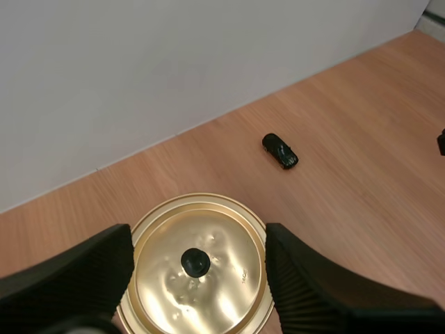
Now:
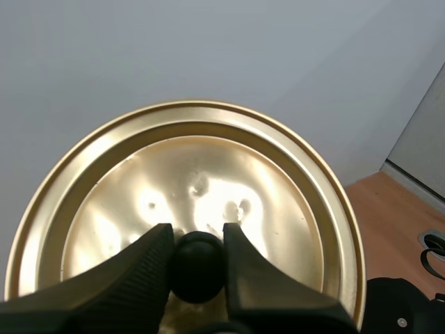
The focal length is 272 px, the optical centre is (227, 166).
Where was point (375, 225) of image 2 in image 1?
[407, 86]
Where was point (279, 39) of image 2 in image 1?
out of view
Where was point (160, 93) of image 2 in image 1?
out of view
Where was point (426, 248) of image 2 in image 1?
out of view
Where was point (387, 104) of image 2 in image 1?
out of view
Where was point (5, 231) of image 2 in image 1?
out of view
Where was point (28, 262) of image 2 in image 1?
out of view
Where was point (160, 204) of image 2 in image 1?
out of view
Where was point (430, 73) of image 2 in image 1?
out of view
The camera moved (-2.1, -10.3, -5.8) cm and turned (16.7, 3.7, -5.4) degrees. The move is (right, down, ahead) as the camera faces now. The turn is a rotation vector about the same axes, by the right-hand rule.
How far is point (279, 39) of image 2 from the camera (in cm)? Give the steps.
In image 1: out of view, so can't triangulate
Depth by eye: about 32.7 cm
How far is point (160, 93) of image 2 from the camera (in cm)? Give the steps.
In image 1: out of view, so can't triangulate
Depth by eye: about 29.2 cm
